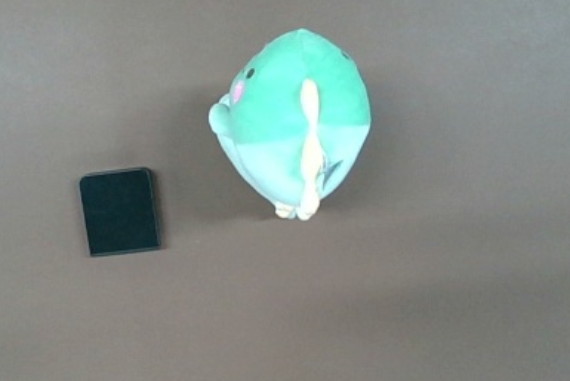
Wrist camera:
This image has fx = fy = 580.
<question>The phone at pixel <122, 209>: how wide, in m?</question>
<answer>0.078</answer>
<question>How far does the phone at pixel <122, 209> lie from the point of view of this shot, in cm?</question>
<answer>58.3</answer>
